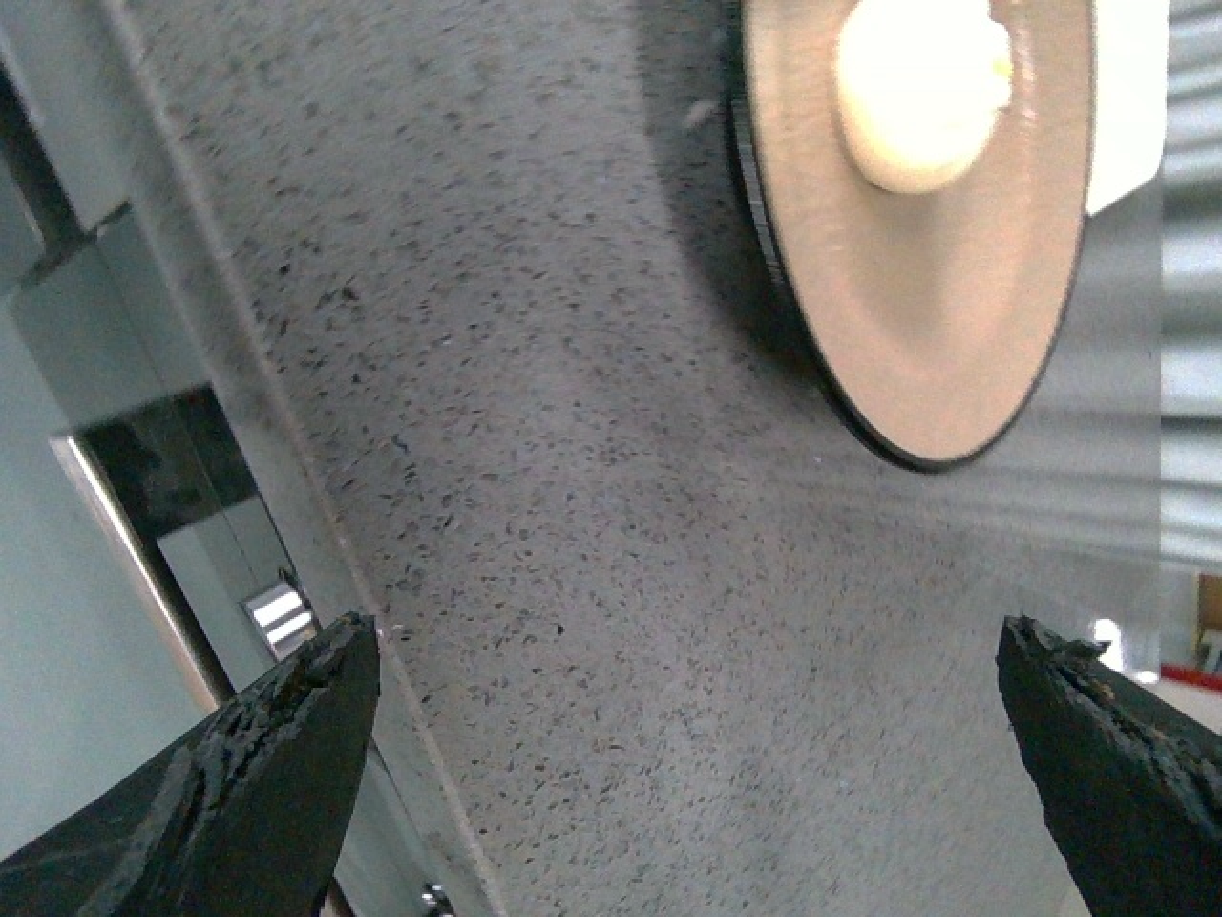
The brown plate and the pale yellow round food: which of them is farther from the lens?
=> The brown plate.
